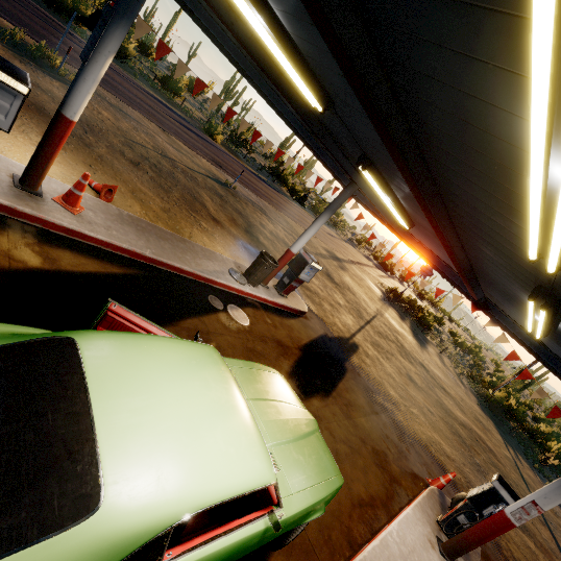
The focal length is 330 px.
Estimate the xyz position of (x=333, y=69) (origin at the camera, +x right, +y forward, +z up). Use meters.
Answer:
(0.57, 3.81, 2.32)

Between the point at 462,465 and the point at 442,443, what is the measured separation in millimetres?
887

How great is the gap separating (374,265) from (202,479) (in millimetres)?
55551

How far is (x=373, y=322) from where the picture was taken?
62.8ft

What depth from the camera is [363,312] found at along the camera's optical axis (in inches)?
754

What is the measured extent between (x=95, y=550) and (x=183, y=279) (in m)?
5.92

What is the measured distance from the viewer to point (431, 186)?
429 cm

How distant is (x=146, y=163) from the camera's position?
1101cm

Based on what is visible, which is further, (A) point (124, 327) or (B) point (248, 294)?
(B) point (248, 294)

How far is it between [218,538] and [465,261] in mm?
6344

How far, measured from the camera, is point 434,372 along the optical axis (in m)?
20.6

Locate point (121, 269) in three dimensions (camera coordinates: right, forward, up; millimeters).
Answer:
(-2858, 5867, 187)

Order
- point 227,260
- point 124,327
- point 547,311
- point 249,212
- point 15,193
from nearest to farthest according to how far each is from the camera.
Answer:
point 124,327 → point 547,311 → point 15,193 → point 227,260 → point 249,212

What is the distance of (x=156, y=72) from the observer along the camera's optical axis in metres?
30.5

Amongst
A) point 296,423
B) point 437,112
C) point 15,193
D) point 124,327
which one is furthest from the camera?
point 15,193

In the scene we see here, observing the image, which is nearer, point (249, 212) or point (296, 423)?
point (296, 423)

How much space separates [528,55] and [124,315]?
3.71 metres

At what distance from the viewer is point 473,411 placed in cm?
2092

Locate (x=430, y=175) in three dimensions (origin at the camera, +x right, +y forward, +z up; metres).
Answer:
(1.78, 4.12, 1.24)

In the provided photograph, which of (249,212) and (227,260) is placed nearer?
(227,260)

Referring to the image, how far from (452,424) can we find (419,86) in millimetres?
15854

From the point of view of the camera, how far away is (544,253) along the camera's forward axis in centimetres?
300

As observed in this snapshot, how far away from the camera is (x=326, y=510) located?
5013 mm
